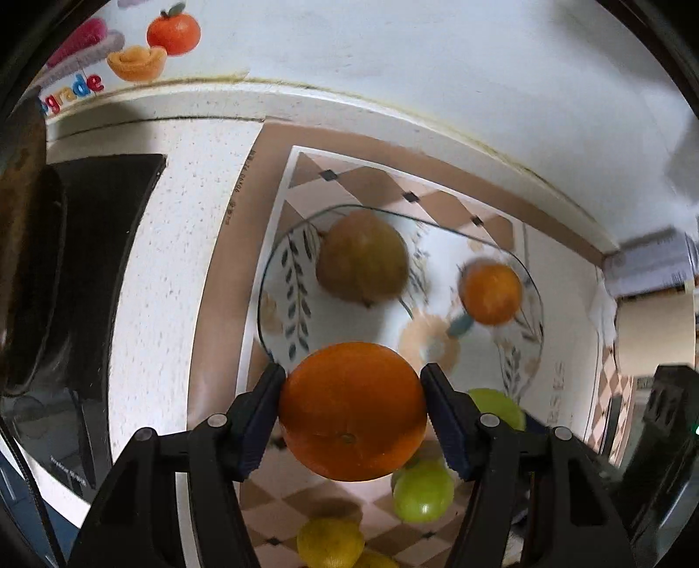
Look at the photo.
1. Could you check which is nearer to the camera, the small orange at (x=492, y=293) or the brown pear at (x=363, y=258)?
brown pear
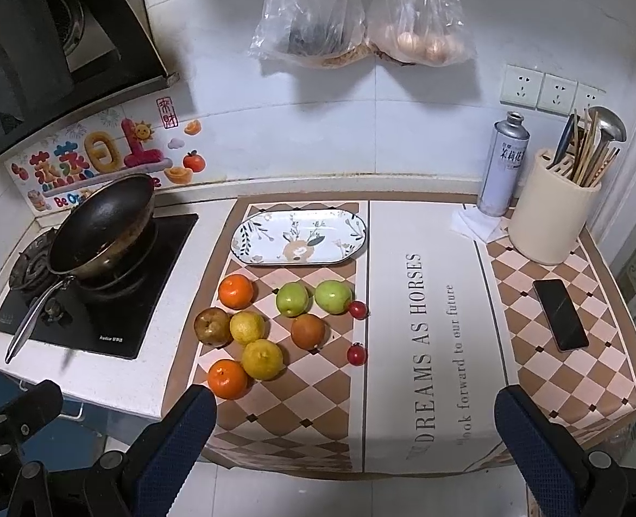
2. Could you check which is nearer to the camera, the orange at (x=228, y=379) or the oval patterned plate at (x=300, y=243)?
orange
